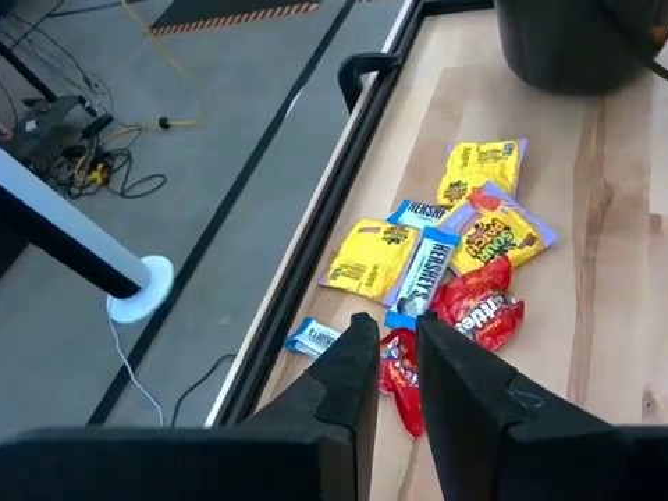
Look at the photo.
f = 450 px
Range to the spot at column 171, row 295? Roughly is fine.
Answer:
It's roughly 172 cm from the lens.
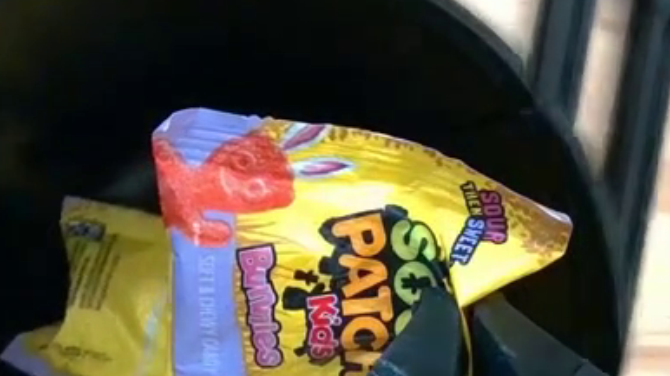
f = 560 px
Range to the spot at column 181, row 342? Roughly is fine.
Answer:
It's roughly 12 cm from the lens.
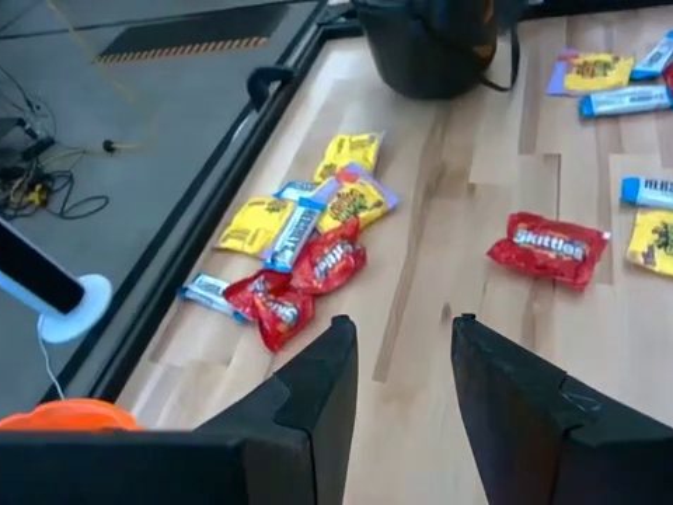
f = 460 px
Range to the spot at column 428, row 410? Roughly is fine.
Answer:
It's roughly 33 cm from the lens.
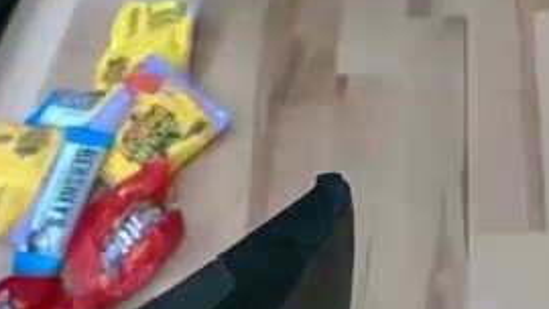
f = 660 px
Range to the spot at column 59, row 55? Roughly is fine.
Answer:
It's roughly 52 cm from the lens.
